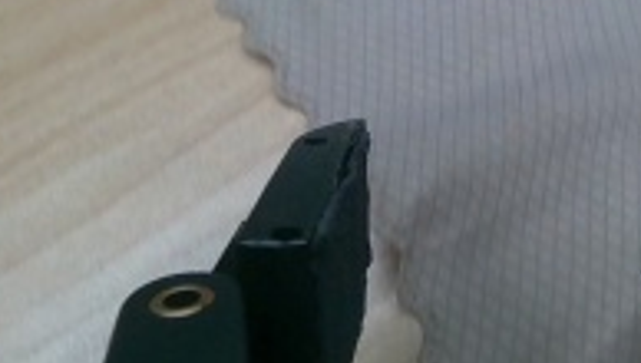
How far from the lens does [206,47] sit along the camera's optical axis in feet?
0.507

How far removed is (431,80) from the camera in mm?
144

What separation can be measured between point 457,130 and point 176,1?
69 mm

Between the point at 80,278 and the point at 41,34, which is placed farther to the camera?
the point at 41,34

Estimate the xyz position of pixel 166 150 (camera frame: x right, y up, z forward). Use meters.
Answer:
(-0.029, 0.006, 0.145)

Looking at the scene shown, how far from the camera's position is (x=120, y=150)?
146 millimetres

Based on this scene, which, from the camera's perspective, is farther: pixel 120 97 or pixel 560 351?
pixel 120 97

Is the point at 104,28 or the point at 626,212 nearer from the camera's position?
the point at 626,212

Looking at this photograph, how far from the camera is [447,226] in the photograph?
0.130m

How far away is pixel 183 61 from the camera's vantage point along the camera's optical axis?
15.4 cm

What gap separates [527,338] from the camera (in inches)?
4.70

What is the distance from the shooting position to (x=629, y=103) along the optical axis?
0.136 m

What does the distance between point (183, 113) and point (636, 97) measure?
0.299 feet

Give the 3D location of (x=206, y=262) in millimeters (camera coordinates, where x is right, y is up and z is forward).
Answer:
(-20, -14, 134)

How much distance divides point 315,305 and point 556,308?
6.2cm

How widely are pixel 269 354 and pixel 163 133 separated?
7.9 centimetres

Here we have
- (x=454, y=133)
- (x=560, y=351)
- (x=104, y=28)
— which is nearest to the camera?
(x=560, y=351)

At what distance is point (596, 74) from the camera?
5.50 inches

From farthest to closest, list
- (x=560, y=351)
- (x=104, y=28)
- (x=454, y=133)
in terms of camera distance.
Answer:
(x=104, y=28) > (x=454, y=133) > (x=560, y=351)

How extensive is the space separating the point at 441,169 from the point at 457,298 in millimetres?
25

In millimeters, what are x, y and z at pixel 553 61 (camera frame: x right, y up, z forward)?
(48, 25, 142)

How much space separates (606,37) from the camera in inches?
5.63

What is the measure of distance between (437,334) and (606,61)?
0.067m
